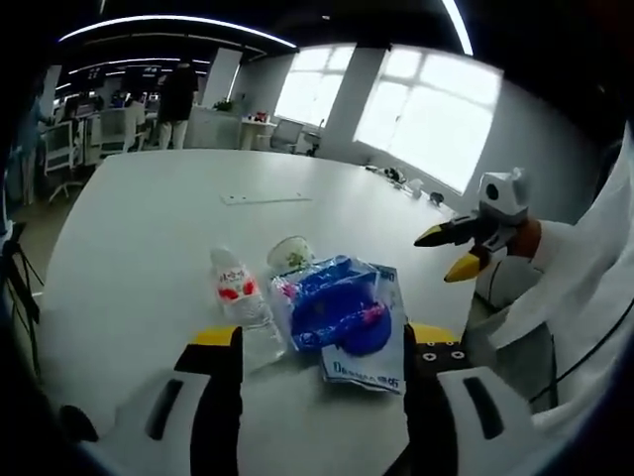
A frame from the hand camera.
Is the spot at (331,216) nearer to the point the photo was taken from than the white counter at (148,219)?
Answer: no
